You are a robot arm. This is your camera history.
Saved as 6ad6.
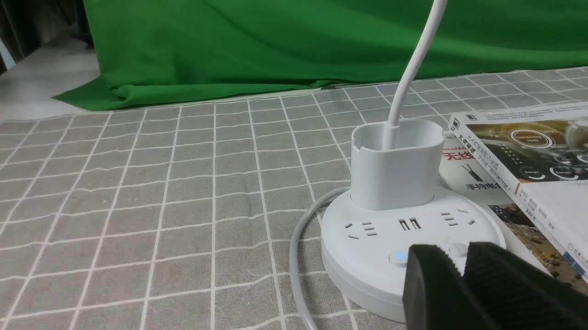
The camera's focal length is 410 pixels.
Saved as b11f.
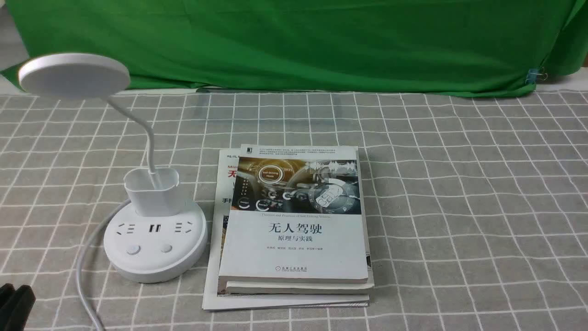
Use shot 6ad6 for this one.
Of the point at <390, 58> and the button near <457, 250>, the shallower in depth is the button near <457, 250>.
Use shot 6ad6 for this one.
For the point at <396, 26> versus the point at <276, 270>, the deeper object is the point at <396, 26>.
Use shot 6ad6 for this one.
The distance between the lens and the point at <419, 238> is 30.3 cm.
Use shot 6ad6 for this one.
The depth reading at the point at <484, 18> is 61.8 cm.
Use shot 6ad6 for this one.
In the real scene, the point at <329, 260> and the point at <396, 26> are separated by 43.8 cm, point to point.
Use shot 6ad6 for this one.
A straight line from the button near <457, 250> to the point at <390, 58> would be 41.4 cm long.
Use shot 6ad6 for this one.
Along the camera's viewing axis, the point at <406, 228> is 31.3 cm out.
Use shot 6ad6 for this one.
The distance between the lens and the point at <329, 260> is 30.5 cm.
